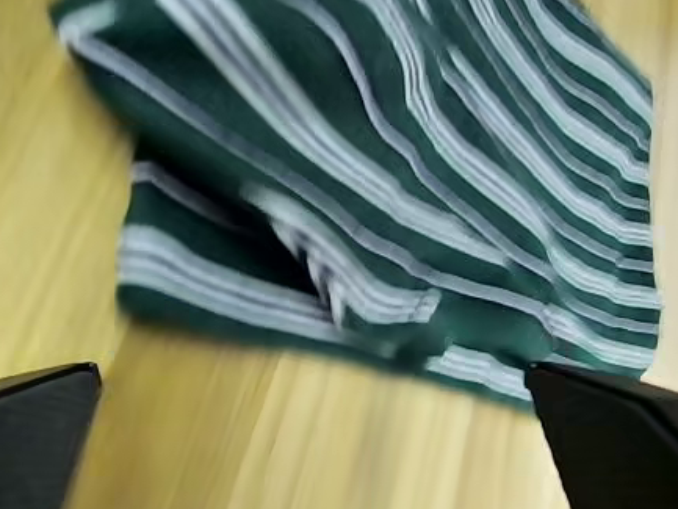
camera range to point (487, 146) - 21.9 cm
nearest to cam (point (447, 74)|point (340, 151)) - point (340, 151)
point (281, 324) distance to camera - 13.7 cm
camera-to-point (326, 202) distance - 15.1 cm
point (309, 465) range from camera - 13.6 cm
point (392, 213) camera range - 16.9 cm
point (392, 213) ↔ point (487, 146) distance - 7.5 cm
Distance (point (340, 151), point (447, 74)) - 7.5 cm
